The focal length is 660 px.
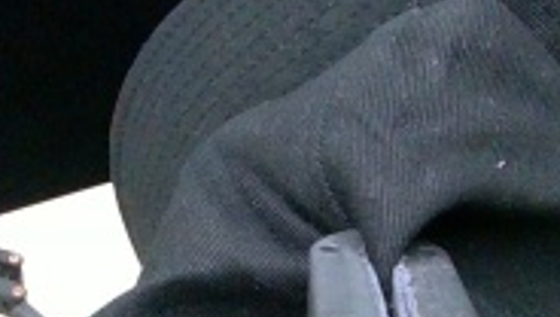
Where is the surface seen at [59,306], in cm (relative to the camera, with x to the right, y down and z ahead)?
(-17.6, 11.9, 52.6)

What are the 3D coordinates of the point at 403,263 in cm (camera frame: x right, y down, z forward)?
(1.8, 1.6, 9.6)

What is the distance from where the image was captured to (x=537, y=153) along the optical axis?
0.337 ft

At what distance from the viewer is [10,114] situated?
4.173 feet

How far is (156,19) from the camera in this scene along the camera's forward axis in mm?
1378

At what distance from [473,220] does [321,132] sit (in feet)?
0.10

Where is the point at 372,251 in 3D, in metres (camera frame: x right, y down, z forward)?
(0.014, 0.015, 0.102)

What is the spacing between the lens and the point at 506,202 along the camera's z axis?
0.10 metres

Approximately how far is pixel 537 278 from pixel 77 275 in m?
0.51

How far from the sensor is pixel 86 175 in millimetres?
1413

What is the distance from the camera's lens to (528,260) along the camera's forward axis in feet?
0.34

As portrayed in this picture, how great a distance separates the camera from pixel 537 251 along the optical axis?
0.10 m

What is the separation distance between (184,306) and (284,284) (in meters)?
0.02

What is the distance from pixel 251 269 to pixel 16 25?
1.23 metres

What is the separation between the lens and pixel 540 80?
4.39 inches

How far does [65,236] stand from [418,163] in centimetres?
56.6

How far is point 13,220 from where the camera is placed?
2.107ft
